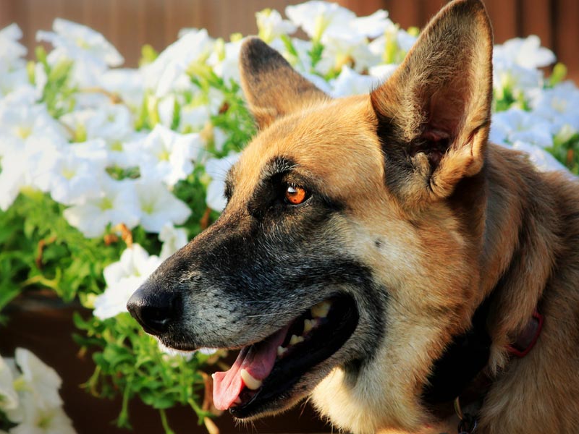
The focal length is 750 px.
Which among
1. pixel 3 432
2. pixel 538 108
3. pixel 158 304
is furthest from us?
pixel 538 108

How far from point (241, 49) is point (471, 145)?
52.7 inches

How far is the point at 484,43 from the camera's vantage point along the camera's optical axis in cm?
211

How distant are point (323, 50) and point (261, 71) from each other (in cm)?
80

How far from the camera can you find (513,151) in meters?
2.67

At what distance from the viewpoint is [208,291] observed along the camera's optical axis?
7.70 ft

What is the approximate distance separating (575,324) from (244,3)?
886 cm

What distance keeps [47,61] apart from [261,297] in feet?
6.72

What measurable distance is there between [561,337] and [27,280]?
2123 mm

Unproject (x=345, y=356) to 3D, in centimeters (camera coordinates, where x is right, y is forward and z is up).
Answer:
(19, 247, -46)

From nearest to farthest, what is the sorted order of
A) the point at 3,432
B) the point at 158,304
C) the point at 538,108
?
the point at 158,304
the point at 3,432
the point at 538,108

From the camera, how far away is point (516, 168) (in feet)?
8.38

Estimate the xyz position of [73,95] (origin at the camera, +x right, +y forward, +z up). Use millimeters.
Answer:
(-1097, 3814, 619)

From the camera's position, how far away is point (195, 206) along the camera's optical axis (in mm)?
3355

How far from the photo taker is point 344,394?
103 inches

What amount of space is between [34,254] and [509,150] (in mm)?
1972

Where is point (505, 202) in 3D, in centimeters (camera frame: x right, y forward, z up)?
(69, 238, 5)

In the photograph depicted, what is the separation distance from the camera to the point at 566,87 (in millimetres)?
4481

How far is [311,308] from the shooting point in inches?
97.8

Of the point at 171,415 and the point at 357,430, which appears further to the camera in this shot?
the point at 171,415

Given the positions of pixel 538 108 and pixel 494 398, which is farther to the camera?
pixel 538 108

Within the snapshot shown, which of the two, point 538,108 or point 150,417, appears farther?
point 538,108

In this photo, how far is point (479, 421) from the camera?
93.7 inches
